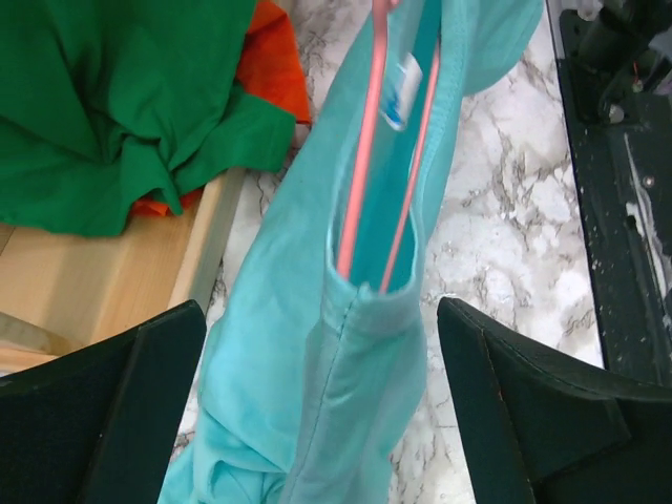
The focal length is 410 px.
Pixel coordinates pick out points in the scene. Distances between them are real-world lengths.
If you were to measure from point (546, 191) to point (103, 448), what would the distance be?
47.5 cm

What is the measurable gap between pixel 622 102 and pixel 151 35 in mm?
532

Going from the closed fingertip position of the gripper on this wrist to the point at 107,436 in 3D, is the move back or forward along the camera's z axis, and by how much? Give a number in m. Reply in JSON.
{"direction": "back", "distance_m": 0.063}

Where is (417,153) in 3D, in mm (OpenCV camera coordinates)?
(41, -55, 216)

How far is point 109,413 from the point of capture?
0.287ft

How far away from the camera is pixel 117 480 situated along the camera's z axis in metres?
0.091

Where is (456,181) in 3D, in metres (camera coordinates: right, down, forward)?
(0.130, -0.085, 0.458)

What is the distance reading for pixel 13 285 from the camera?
399mm

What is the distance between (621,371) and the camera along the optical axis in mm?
374

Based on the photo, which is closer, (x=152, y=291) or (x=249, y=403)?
(x=249, y=403)

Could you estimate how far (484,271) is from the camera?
0.414m

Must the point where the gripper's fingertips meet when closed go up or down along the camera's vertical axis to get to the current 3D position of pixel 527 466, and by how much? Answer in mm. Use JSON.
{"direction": "down", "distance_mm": 24}

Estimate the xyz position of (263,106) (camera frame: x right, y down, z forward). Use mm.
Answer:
(-76, -149, 406)

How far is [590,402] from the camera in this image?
0.061 meters

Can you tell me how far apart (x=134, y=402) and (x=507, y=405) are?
87 mm

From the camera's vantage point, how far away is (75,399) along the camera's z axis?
0.076 meters

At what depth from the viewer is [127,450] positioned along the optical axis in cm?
9.4

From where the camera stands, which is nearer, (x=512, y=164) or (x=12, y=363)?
(x=12, y=363)

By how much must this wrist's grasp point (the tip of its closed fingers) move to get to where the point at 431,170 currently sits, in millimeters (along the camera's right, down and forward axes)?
(60, -68, 87)

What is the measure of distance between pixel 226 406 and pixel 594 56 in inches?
22.36

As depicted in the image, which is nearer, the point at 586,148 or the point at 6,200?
the point at 6,200

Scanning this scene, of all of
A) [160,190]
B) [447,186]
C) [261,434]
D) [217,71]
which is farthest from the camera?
[447,186]

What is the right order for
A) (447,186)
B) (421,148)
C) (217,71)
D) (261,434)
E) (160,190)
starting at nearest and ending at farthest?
(421,148) → (261,434) → (217,71) → (160,190) → (447,186)

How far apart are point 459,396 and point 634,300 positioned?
0.373 meters

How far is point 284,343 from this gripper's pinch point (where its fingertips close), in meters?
0.192

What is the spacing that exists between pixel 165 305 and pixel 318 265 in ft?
0.530

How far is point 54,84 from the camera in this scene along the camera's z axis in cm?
33.7
